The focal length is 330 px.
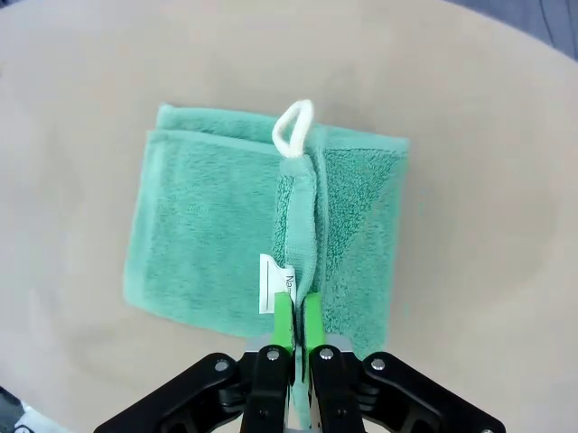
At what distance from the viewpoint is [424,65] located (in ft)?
0.753

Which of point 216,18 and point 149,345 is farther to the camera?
point 149,345

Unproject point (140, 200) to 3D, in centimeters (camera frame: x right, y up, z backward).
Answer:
(-13.1, 1.9, -26.7)

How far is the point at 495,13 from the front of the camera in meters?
0.213

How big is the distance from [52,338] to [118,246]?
0.181m

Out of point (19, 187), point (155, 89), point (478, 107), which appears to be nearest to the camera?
point (478, 107)

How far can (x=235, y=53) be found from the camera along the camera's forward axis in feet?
0.790

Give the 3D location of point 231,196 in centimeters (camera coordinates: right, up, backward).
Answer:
(-4.7, 2.1, -25.9)

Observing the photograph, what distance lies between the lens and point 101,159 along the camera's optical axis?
26.5 cm

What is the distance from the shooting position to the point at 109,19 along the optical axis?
24.2 centimetres

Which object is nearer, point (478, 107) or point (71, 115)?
point (478, 107)

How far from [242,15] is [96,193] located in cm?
20.7

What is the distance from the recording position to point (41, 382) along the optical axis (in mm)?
331

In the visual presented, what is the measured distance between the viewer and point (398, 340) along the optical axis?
26.9 centimetres

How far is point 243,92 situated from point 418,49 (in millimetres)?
148

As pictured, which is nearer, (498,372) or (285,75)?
(285,75)

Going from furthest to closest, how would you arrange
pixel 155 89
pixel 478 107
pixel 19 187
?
1. pixel 19 187
2. pixel 155 89
3. pixel 478 107

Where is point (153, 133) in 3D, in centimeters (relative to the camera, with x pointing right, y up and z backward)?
(-11.7, 7.6, -25.7)

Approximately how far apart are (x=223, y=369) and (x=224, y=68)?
0.228 m

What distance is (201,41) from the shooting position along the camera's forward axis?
0.241 m

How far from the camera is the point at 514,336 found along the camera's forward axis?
260 millimetres

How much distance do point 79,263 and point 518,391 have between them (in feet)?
1.627

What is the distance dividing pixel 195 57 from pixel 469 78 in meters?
0.229
